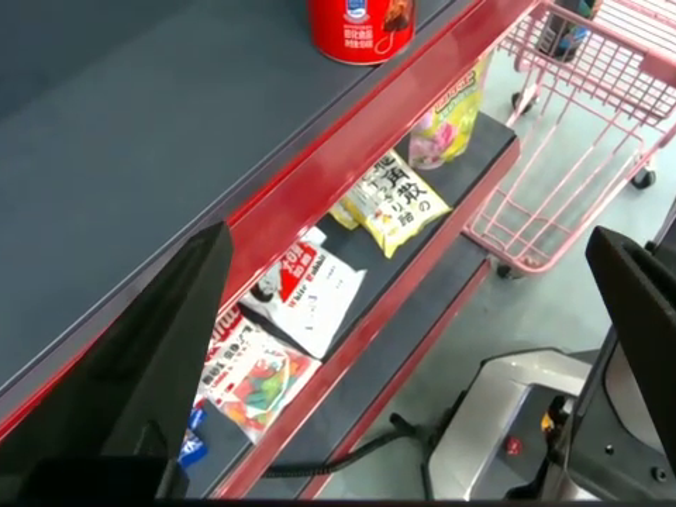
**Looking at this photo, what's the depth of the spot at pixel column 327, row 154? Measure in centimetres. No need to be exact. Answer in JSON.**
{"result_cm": 26}

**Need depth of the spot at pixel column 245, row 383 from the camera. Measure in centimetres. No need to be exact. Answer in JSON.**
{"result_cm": 58}

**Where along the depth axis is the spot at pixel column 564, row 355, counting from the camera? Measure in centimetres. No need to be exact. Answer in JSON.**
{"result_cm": 90}

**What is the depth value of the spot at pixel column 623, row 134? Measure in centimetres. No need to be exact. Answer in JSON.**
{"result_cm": 136}

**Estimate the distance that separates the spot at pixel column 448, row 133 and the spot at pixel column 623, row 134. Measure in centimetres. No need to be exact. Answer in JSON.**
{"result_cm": 99}

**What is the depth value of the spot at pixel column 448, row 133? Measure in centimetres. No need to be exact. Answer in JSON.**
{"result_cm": 70}

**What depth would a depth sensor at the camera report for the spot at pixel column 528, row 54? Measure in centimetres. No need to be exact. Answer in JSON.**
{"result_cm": 72}

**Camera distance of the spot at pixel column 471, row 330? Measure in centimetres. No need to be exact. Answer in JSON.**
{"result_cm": 115}

